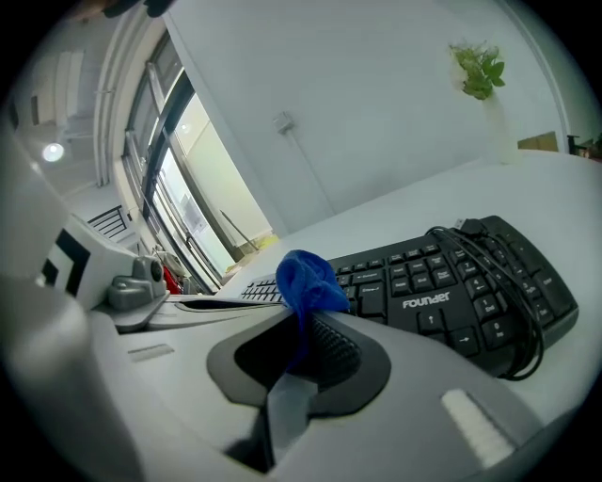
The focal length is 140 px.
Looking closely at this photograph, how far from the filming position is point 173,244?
7.129ft

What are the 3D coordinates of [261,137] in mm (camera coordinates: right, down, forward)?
(-216, -514, 631)

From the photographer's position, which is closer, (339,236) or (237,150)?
(339,236)

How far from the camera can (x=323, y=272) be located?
0.364 ft

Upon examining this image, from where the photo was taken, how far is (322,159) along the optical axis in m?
0.599

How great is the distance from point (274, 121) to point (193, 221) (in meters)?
1.785

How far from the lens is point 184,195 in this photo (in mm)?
1507

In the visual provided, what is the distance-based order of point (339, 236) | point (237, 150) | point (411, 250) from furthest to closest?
point (237, 150) > point (339, 236) > point (411, 250)

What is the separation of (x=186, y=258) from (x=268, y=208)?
8.409 ft

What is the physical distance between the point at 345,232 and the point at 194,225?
2.116 meters

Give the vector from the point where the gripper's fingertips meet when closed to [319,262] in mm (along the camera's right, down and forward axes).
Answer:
(20, -33, 7)

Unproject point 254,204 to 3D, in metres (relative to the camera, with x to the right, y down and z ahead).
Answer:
(-0.437, -0.297, 1.230)

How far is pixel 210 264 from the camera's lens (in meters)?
1.953

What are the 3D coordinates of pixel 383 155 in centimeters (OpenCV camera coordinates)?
(33.8, -34.5, 50.5)

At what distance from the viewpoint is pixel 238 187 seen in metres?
1.203

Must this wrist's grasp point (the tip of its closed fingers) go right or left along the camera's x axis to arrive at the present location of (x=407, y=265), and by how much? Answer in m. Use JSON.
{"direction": "right", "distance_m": 0.112}

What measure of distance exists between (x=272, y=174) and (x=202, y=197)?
1.235 meters

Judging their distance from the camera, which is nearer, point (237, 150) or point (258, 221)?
point (237, 150)

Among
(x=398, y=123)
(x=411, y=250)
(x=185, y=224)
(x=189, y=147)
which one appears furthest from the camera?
(x=185, y=224)

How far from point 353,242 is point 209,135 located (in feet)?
5.302

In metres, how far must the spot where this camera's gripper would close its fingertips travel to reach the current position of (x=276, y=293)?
0.123

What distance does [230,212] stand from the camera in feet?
4.490

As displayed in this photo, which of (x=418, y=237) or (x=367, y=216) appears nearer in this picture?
(x=418, y=237)

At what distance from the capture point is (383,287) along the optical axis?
117 mm

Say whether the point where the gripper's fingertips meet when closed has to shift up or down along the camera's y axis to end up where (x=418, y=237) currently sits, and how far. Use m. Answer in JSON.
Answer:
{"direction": "up", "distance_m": 0.053}

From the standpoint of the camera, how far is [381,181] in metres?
0.555

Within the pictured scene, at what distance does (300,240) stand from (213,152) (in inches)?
52.97
